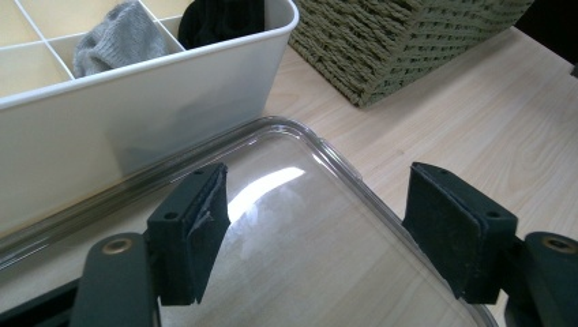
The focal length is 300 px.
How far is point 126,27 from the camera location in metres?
0.138

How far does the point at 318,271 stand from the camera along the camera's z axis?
16.4cm

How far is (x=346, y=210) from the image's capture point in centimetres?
19.0

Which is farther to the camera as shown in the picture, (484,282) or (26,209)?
(26,209)

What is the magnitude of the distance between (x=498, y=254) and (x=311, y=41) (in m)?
0.227

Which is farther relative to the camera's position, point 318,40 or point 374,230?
point 318,40

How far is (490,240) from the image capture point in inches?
2.64

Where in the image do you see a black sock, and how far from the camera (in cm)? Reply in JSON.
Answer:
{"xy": [221, 19], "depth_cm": 16.1}

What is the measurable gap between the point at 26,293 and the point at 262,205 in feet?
0.374

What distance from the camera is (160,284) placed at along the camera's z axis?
0.226 ft

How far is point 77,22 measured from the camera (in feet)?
0.663

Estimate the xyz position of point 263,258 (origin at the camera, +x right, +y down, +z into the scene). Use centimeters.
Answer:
(-1.4, 5.1, 16.0)

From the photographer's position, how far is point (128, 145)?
14.3cm

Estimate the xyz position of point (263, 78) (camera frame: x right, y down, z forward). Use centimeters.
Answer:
(-1.5, -5.1, 17.6)

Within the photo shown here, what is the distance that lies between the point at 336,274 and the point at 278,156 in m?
0.083

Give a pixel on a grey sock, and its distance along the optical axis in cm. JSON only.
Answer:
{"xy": [119, 37], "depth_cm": 13.3}

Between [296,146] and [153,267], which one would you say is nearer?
[153,267]

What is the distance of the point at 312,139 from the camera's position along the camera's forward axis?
212 mm

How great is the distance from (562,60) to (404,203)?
415mm
